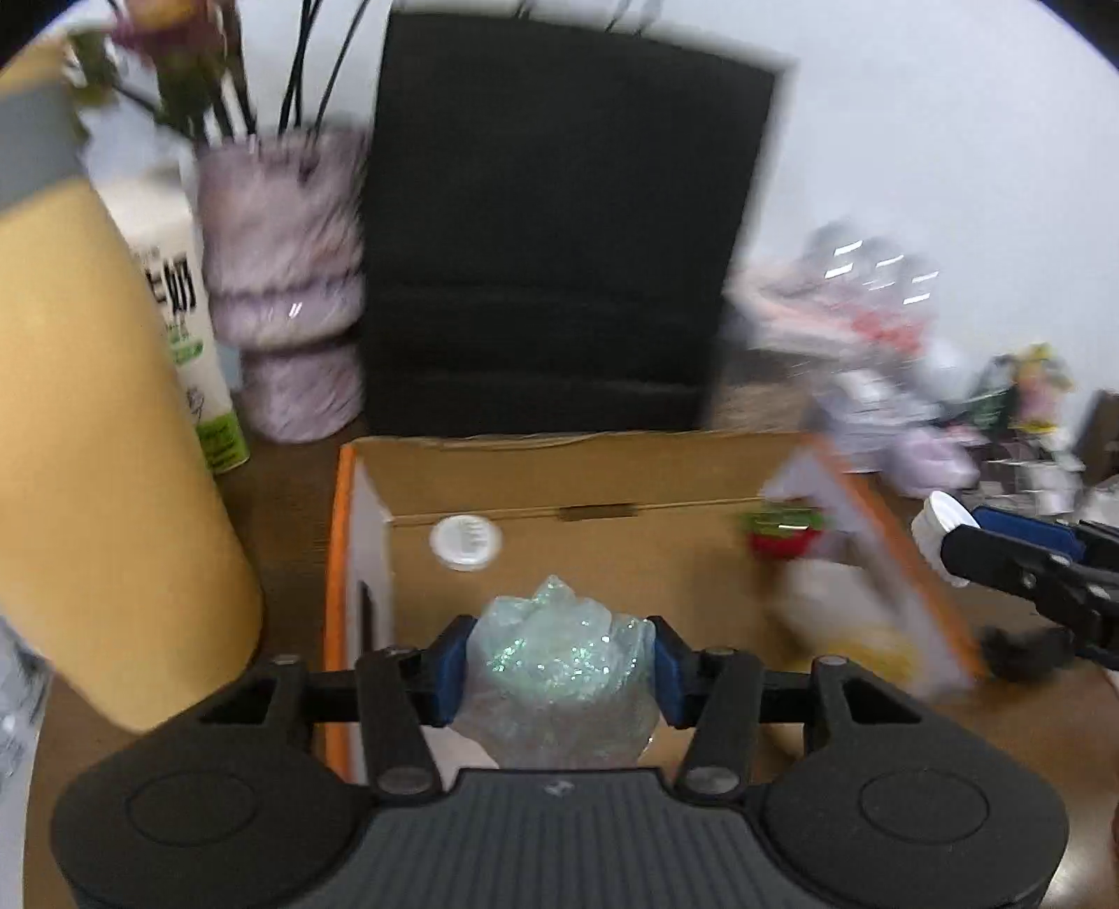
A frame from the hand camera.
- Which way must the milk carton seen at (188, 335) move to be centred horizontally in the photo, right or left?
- right
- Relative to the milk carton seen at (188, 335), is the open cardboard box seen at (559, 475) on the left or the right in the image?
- right
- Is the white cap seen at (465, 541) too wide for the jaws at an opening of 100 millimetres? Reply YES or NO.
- NO
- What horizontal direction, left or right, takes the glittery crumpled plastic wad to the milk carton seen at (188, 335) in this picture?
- left
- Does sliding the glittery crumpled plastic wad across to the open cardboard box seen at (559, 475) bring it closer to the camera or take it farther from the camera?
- farther
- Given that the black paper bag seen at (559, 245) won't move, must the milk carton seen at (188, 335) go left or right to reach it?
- right
